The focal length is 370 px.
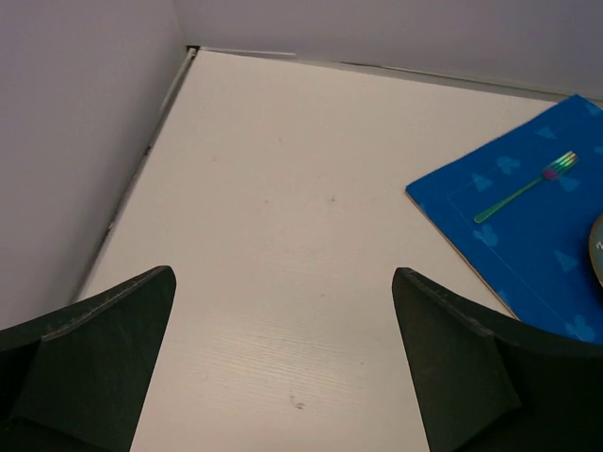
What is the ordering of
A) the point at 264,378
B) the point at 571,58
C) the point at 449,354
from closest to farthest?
the point at 449,354 → the point at 264,378 → the point at 571,58

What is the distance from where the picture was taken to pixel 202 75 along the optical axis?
0.649 metres

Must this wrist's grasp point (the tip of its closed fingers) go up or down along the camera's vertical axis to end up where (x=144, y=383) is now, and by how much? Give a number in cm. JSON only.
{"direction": "down", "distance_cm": 3.3}

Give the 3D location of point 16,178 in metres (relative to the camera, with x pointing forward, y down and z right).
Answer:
(0.374, -0.055, -0.289)

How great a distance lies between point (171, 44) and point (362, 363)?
0.616 m

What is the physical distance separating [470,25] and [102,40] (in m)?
0.555

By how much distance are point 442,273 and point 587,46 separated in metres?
0.467

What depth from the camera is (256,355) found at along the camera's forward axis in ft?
1.398

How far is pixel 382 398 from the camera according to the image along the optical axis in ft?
1.333

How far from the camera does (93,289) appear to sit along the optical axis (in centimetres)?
46.1

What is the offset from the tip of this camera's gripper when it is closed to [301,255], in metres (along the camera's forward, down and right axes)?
(0.338, 0.014, 0.011)

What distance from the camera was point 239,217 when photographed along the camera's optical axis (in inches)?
20.22

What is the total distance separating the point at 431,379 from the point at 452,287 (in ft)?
1.299

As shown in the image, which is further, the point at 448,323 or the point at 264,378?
the point at 264,378

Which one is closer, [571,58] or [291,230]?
[291,230]

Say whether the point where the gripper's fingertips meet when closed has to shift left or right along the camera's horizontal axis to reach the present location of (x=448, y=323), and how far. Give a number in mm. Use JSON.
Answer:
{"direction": "right", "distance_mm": 45}

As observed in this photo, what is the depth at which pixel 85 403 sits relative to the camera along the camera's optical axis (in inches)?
3.44

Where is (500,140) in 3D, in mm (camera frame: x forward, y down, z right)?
(584, -146, 325)

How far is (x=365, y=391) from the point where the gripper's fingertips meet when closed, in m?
0.317

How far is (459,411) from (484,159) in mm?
560

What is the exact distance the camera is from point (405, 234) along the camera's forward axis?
1.656 feet

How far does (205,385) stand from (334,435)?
150 millimetres

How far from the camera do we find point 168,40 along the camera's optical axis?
2.086ft

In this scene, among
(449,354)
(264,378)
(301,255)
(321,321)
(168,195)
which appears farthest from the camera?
(168,195)

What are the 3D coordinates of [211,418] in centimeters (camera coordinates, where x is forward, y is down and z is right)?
(39.4, 20.1, -9.3)

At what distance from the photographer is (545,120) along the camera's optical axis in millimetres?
607

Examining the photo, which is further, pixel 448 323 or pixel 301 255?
pixel 301 255
